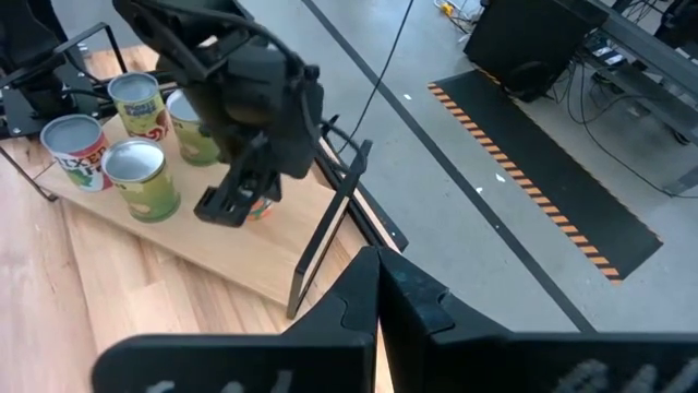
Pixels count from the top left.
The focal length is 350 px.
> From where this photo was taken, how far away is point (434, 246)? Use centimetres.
Point (434, 246) sits about 162.1 cm away.
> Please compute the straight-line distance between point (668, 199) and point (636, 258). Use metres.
roughly 0.608 m
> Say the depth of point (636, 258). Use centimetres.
Close to 180.0 cm.
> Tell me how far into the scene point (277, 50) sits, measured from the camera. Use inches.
11.5 in from the camera.
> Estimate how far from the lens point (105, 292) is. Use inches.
The camera is 18.5 in from point (105, 292).
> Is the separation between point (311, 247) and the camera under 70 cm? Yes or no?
yes
